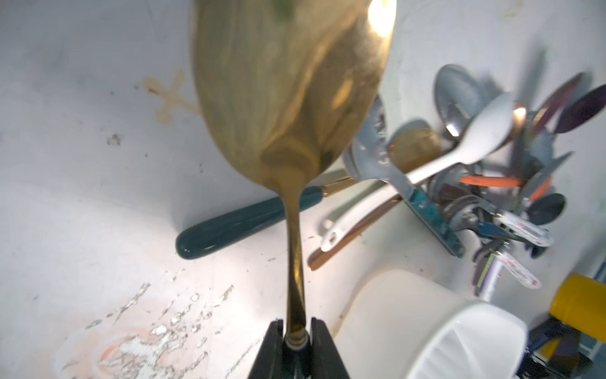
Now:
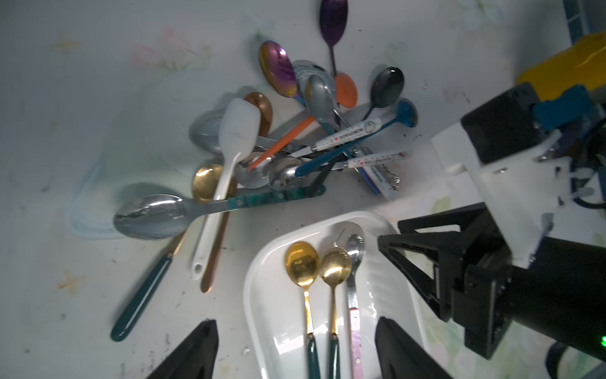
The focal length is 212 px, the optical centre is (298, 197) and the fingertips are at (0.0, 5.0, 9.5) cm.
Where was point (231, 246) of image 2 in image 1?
[366, 237]
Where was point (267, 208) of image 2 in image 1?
[419, 227]
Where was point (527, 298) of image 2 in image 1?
out of view
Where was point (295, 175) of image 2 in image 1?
[476, 228]
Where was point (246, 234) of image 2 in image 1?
[385, 237]
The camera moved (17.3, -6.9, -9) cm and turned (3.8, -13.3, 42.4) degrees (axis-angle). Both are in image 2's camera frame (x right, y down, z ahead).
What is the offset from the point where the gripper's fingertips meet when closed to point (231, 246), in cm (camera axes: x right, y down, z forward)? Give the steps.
In image 1: (366, 237)
Lens distortion: small
Corrected for the turn = (366, 237) rotated by (-3.8, 13.3, -42.4) degrees = (438, 173)
Parallax in x = 438 - 231 = 207 px
Pixels from centre = 438 - 298 = 140 px
Depth = (focal length · move right - pixels from centre · move ahead) / parallax = (212 · 17.3 - 140 · (-9)) / 207 = (3667.6 - (-1260)) / 207 = 4927.6 / 207 = 23.8 cm
Right of the camera ≈ -7.5 cm
Down from the camera ≈ 5.1 cm
Offset = (right, down, depth) - fingertips = (-7.5, 5.1, 23.8) - (0.0, 5.0, 9.5) = (-7.5, 0.1, 14.3) cm
Between the fingers? no
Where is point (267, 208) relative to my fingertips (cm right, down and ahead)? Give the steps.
In image 1: (419, 227)
Lens distortion: small
Corrected for the turn = (419, 227) rotated by (-3.8, 13.3, -42.4) degrees = (482, 121)
Parallax in x = 482 - 267 = 215 px
Pixels from centre = 482 - 298 = 184 px
Depth = (focal length · move right - pixels from centre · move ahead) / parallax = (212 · 17.3 - 184 · (-9)) / 215 = (3667.6 - (-1656)) / 215 = 5323.6 / 215 = 24.8 cm
Right of the camera = (x - centre x) · depth / focal length = (267 - 298) · 24.8 / 212 = -3.6 cm
Down from the camera = (y - centre y) · depth / focal length = (208 - 197) · 24.8 / 212 = 1.3 cm
Offset = (right, down, depth) - fingertips = (-3.6, 1.3, 24.8) - (0.0, 5.0, 9.5) = (-3.6, -3.7, 15.3) cm
Between the fingers? no
